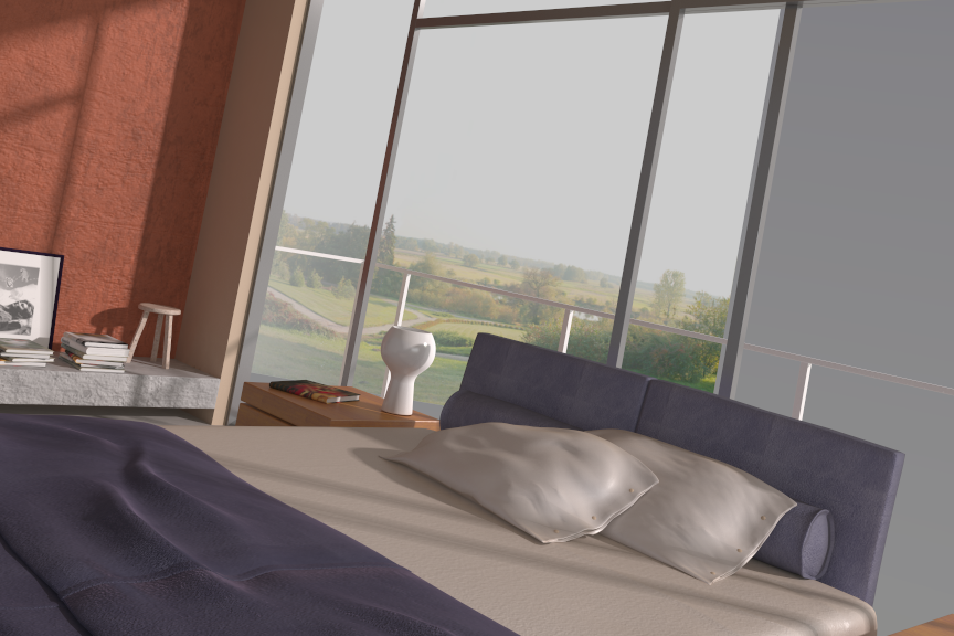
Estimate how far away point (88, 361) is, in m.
5.360
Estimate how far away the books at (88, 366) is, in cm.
536.4
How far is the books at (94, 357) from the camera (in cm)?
536.7
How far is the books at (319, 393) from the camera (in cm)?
404.8
